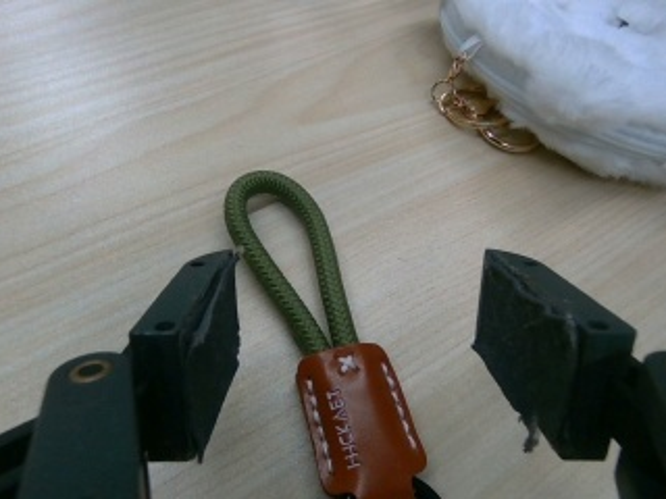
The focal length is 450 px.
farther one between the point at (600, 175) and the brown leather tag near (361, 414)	The point at (600, 175)
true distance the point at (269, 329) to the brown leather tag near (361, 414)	0.036 m
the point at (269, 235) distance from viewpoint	0.144 m
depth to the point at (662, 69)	0.163 m
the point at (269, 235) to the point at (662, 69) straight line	0.152 m
